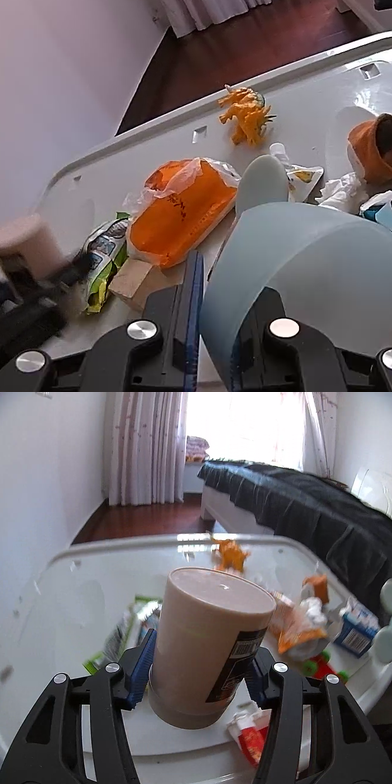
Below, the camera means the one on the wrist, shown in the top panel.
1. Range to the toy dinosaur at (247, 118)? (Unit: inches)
The camera is 15.0in from the toy dinosaur at (247, 118).
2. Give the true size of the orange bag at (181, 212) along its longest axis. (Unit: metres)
It's 0.114m long.
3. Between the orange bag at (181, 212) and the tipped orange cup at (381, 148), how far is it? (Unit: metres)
It comes to 0.180m.
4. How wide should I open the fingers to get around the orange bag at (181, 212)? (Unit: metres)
My estimate is 0.076m.
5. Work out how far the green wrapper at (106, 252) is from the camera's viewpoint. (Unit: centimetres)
Somewhere near 34.1cm.
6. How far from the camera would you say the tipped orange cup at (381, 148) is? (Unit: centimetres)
It's about 25.7cm away.
